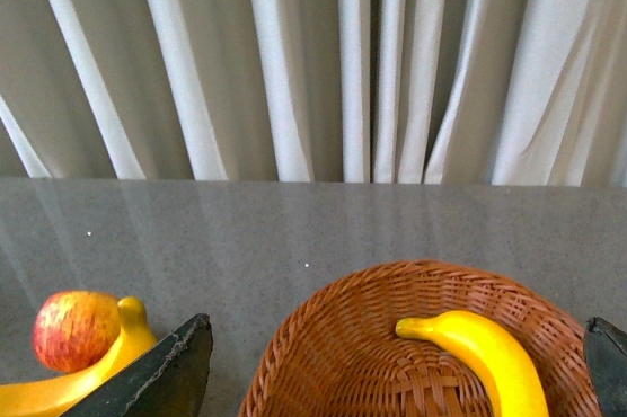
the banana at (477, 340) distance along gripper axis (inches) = 6.9
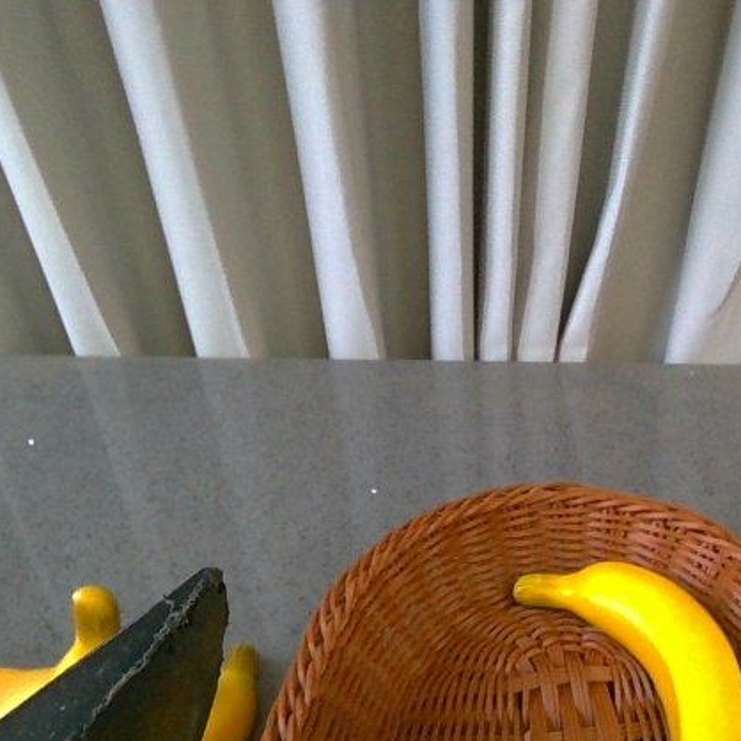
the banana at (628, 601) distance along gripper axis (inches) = 7.1
